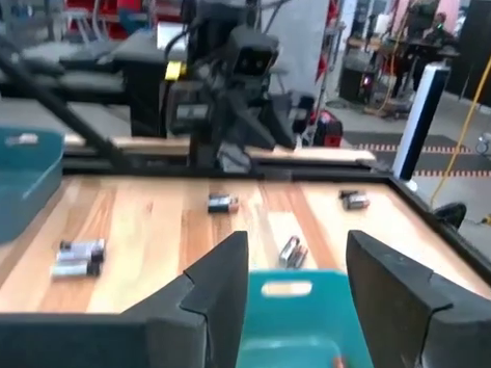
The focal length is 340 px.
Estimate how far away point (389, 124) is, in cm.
414.5
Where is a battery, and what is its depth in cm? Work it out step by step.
Location: (222, 204)
Edge pixels: (208, 203), (238, 203)
Size in pixels = 238 - 208 = 30 px
True size ≈ 4.7 cm
Depth = focal length · true size / size in pixels = 340 · 4.7 / 30 = 53.3 cm
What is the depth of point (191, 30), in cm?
41.1
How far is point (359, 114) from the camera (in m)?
4.334
